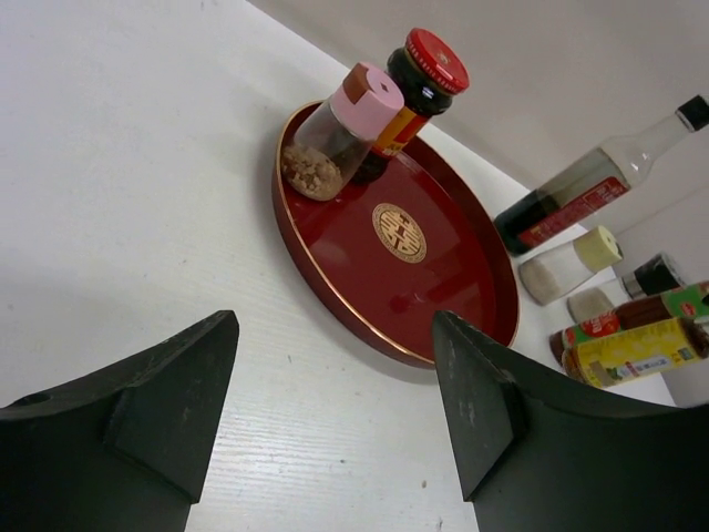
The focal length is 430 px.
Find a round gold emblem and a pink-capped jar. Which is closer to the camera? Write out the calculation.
Round gold emblem: at (400, 233), depth: about 43.4 cm
Pink-capped jar: at (330, 143), depth: about 33.8 cm
Comparison: 33.8 < 43.4
Answer: pink-capped jar
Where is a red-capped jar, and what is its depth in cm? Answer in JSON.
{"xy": [429, 74], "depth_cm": 33.6}
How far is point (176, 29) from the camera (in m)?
0.390
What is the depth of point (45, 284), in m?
0.222
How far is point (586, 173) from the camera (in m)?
0.484
